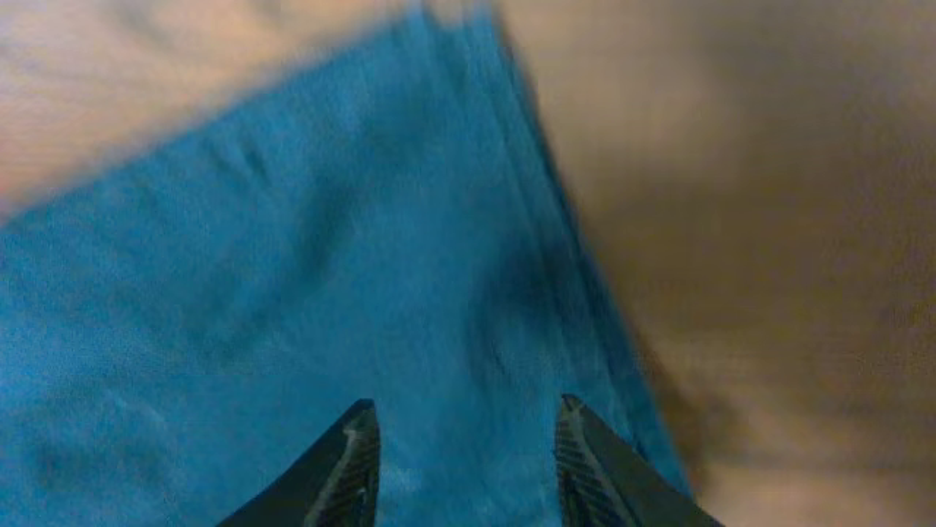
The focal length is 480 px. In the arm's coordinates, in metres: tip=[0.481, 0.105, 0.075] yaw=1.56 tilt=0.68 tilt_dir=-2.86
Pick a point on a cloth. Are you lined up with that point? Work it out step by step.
Cloth: at (326, 258)
Spot straight below the gripper: (513, 404)
Offset right in the picture: about -0.078 m
Offset up in the picture: about 0.057 m
Picture right, in the arm's axes = (cos(yaw), sin(yaw)) = (cos(1.56), sin(1.56)) = (0.011, 1.000)
Picture up, in the arm's axes = (-sin(yaw), cos(yaw)) = (-1.000, 0.011)
Move = offset right * picture right + offset up * picture up = -0.078 * (0.011, 1.000) + 0.057 * (-1.000, 0.011) = (-0.058, -0.077) m
Target = tip + move = (0.481, 0.105) + (-0.058, -0.077) = (0.423, 0.028) m
Distance to move = sqrt((-0.058)^2 + (-0.077)^2) = 0.096 m
Lined up (within 0.02 m)? 0.096 >= 0.02, so no
